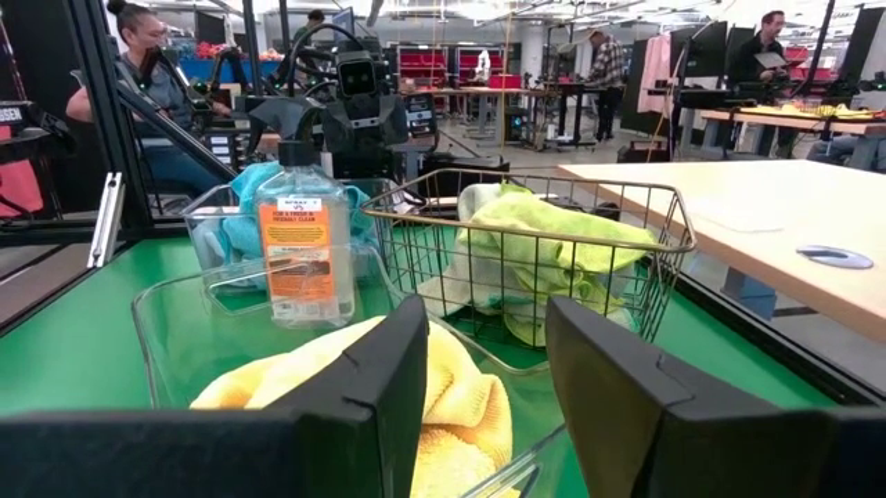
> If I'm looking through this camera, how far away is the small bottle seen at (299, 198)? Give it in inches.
roughly 15.8 inches
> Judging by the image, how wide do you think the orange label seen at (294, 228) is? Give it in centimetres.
roughly 5.9 centimetres
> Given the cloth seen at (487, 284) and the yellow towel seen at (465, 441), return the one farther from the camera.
the cloth
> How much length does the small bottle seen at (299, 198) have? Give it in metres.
roughly 0.182 metres
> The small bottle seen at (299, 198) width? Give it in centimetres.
roughly 8.0 centimetres
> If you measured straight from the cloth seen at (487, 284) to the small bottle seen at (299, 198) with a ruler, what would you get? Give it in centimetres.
roughly 18.6 centimetres
